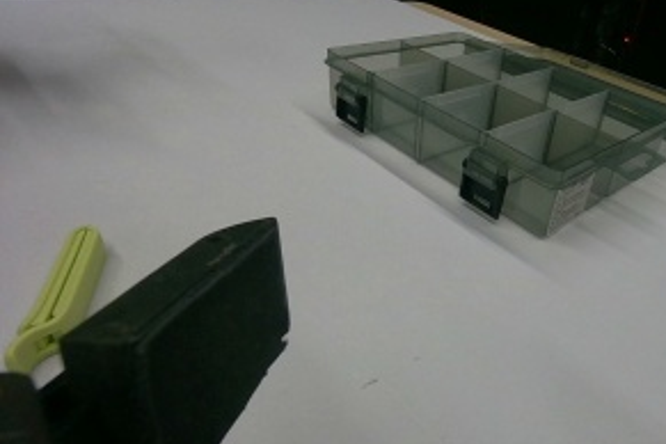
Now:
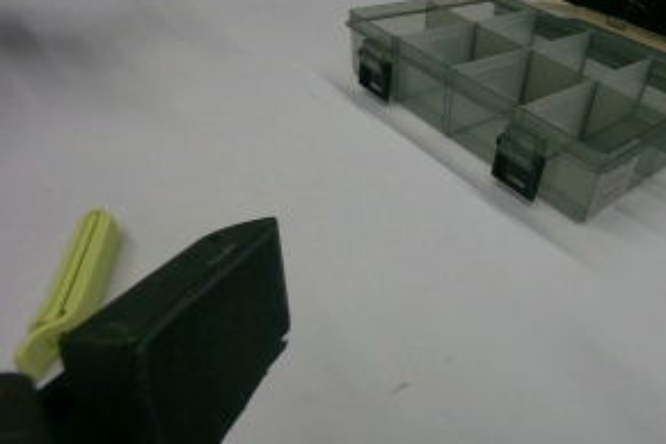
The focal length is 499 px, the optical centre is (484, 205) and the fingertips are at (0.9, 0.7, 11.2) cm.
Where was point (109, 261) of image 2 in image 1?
[95, 274]
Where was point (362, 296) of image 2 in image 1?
[336, 303]
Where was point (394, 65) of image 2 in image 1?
[369, 98]
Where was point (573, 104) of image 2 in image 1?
[535, 130]
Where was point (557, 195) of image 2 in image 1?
[520, 213]
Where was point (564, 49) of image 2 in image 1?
[527, 83]
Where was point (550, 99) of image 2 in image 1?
[512, 126]
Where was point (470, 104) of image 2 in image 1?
[439, 132]
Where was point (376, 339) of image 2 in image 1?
[349, 341]
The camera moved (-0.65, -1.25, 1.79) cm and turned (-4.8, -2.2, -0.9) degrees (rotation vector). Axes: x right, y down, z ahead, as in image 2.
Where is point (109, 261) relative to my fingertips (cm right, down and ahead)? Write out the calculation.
In image 1: (95, 274)
Lens distortion: small
Without the rotation = (95, 274) rotated by (4.8, 2.2, 0.9) degrees = (127, 225)
Shift in y = 225 - 261 = -36 px
Pixels from centre = 225 - 205 = 20 px
Depth = (focal length · move down - pixels from centre · move ahead) / shift = (499 · (-1.25) - 20 · 1.79) / (-36) = (-623.75 - 35.8) / (-36) = -659.55 / (-36) = 18.3 cm
Right of the camera ≈ -13.9 cm
Down from the camera ≈ 2.1 cm
From the fingertips = (right, down, depth) - fingertips = (-13.9, 2.1, 18.3) - (0.9, 0.7, 11.2) = (-14.8, 1.4, 7.1) cm
Is that point where the fingertips would close? no
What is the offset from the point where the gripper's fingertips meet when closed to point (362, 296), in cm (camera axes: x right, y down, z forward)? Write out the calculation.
In image 1: (336, 303)
Lens distortion: small
Without the rotation = (336, 303) rotated by (4.8, 2.2, 0.9) degrees = (357, 257)
Shift in y = 257 - 296 = -39 px
Pixels from centre = 257 - 205 = 52 px
Depth = (focal length · move down - pixels from centre · move ahead) / shift = (499 · (-1.25) - 52 · 1.79) / (-39) = (-623.75 - 93.08) / (-39) = -716.83 / (-39) = 18.4 cm
Right of the camera = (x - centre x) · depth / focal length = (362 - 484) · 18.4 / 499 = -4.5 cm
Down from the camera = (y - centre y) · depth / focal length = (296 - 205) · 18.4 / 499 = 3.4 cm
From the fingertips = (right, down, depth) - fingertips = (-4.5, 3.4, 18.4) - (0.9, 0.7, 11.2) = (-5.4, 2.7, 7.2) cm
Is that point where the fingertips would close? no
